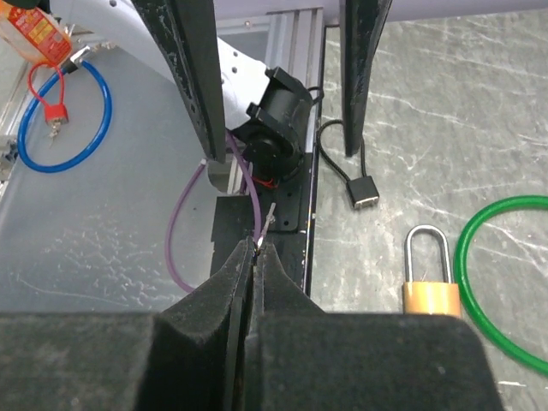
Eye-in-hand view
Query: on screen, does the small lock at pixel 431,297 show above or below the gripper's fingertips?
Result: Below.
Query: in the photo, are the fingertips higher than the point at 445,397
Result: Yes.
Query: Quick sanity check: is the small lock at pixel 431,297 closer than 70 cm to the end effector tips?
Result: Yes.
